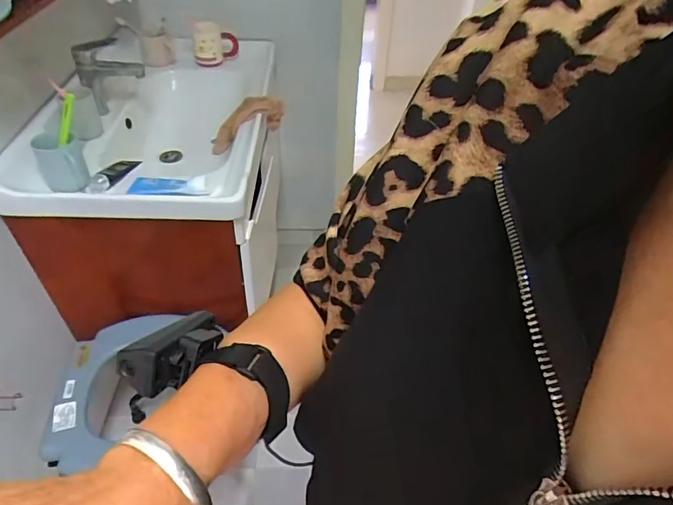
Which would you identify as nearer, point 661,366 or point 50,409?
point 661,366

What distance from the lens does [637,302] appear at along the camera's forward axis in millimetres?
152

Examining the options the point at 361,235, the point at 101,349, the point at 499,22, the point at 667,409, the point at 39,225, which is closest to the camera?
the point at 667,409

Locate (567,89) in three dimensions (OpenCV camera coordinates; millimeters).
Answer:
(95, -67, 191)

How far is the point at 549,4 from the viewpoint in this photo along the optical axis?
20.1 cm

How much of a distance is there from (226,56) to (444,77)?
154.0 centimetres

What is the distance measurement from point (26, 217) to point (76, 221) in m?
0.09

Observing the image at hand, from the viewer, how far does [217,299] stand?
1213 millimetres

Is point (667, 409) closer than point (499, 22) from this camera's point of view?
Yes

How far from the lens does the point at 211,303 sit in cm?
122.4

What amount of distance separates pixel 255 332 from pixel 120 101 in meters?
1.28

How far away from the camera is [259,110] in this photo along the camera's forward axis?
1.22 m

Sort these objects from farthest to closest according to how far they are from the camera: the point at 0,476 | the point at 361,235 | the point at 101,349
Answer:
the point at 101,349, the point at 0,476, the point at 361,235

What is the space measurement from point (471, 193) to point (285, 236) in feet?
6.83

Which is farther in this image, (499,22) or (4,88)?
(4,88)

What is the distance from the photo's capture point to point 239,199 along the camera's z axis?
3.021ft

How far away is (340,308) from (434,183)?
0.11m

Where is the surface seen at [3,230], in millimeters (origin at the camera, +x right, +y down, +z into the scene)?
(-688, -46, 958)

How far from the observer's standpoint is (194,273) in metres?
1.12

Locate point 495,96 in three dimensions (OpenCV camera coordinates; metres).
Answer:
(0.072, -0.070, 0.209)

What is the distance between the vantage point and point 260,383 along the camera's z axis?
28.7cm

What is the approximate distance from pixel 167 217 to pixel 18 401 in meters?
0.47

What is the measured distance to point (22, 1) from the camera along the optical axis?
1.00 metres
